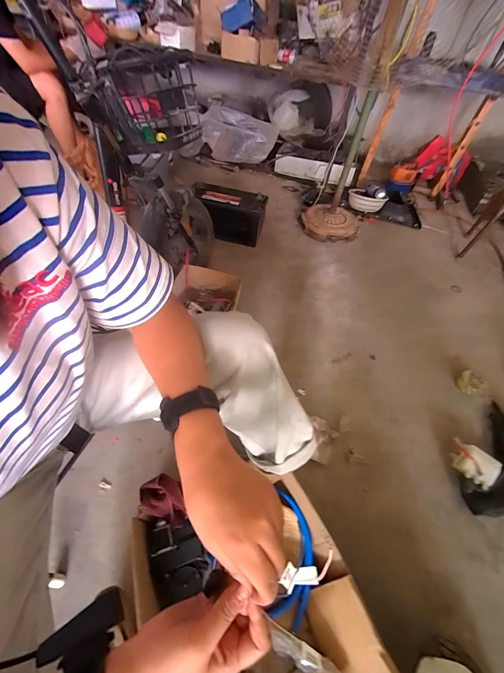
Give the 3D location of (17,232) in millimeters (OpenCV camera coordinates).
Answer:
(-146, -65, 174)

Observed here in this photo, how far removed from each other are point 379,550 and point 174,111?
1457 millimetres

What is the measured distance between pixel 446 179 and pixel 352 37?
1.112 meters

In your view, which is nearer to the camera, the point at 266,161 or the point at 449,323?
the point at 449,323

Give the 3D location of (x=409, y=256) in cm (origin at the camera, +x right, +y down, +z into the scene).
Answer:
(89.2, -44.9, 157.6)

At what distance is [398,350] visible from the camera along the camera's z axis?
1.173 metres

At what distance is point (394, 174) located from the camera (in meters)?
1.934

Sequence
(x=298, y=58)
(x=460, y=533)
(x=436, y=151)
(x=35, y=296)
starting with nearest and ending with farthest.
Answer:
(x=35, y=296) → (x=460, y=533) → (x=298, y=58) → (x=436, y=151)

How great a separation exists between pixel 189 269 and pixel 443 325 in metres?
1.176

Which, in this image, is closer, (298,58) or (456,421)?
(456,421)

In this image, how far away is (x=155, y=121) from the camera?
3.442ft

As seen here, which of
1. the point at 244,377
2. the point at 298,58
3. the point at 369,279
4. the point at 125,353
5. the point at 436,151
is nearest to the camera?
the point at 244,377

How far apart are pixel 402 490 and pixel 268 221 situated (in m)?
1.485

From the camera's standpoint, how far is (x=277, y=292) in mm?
1336

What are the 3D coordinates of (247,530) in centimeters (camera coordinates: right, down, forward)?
(-0.3, 15.4, 22.1)

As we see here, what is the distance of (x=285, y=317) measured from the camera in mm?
1246

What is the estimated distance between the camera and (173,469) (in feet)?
2.699

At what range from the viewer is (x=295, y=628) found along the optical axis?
0.595 meters

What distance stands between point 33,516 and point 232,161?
7.293 ft

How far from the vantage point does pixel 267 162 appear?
6.732 ft

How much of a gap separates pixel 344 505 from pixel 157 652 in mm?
706

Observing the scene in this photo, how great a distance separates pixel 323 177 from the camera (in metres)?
1.927

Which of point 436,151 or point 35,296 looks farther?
point 436,151
